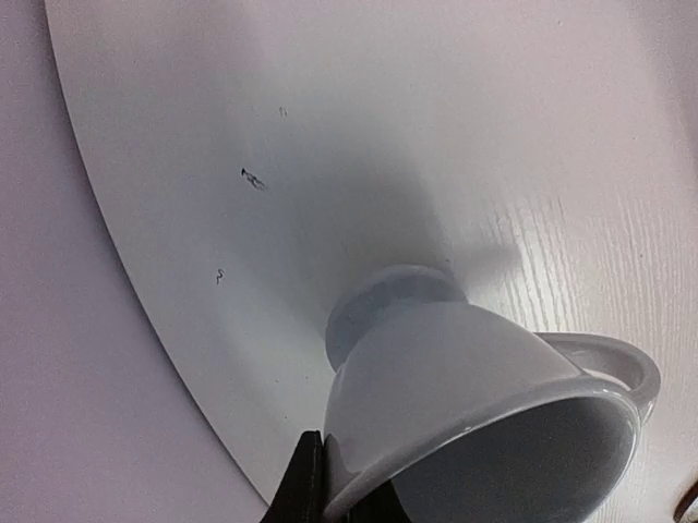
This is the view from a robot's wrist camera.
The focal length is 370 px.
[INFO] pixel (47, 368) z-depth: 12.3 cm
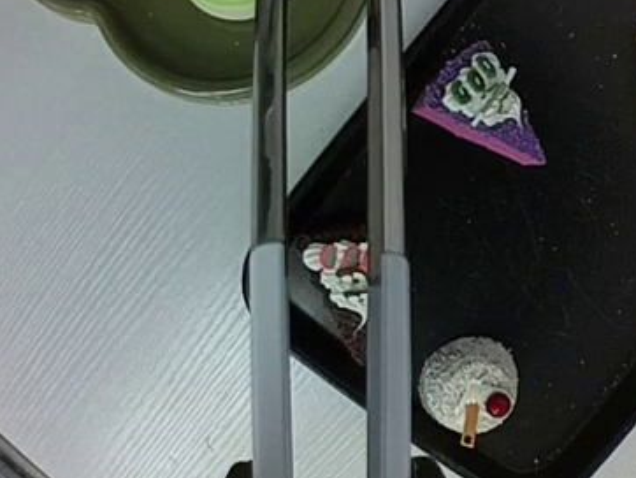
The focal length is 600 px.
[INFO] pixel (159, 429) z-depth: 34.9 cm
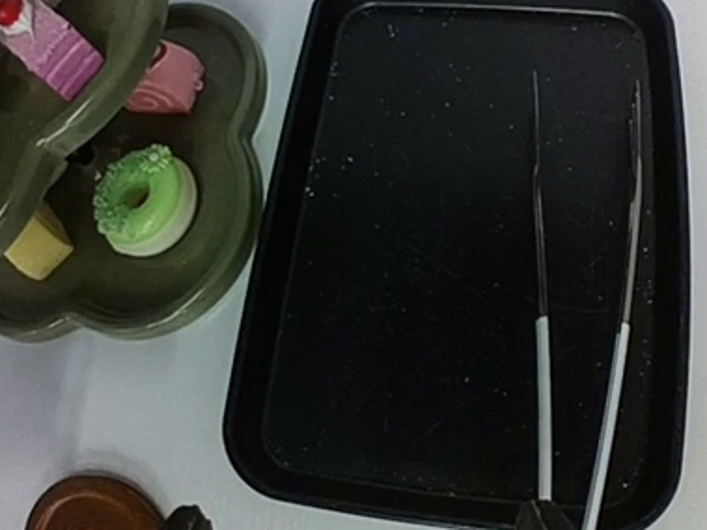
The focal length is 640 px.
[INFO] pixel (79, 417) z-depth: 38.1 cm
